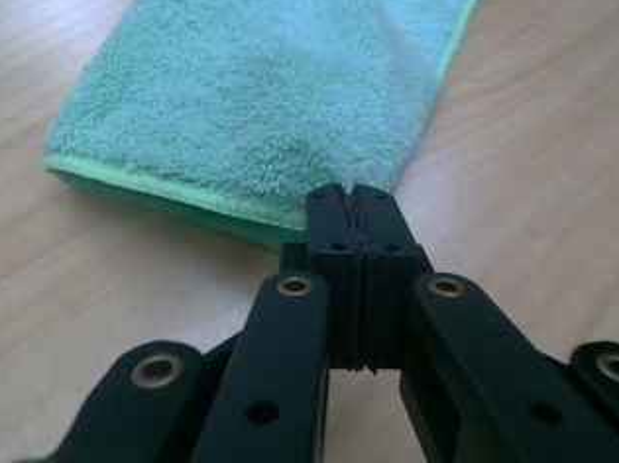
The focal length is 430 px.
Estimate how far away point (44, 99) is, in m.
0.18
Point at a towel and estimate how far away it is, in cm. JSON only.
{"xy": [252, 95], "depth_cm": 15.8}
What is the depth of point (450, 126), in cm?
18.6
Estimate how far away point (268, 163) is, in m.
0.14
